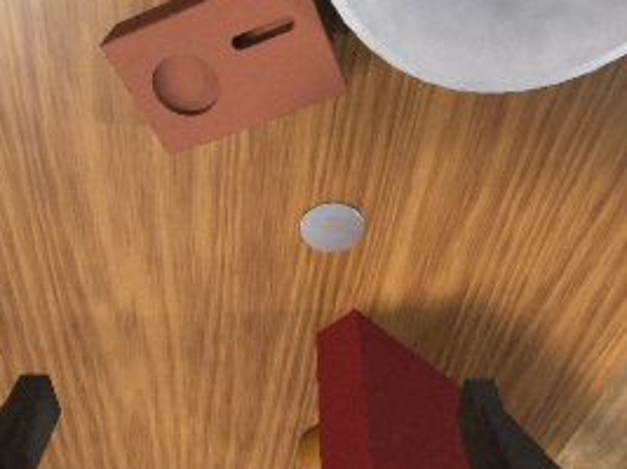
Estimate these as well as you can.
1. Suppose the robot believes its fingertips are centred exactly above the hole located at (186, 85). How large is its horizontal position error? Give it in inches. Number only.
1.9
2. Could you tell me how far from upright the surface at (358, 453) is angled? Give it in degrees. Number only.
1
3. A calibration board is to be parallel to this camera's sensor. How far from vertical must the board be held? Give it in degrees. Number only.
50
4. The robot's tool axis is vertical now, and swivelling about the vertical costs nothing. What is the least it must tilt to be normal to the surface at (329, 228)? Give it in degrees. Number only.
0
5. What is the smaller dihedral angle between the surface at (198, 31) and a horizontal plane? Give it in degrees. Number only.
0
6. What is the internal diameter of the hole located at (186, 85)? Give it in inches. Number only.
0.8
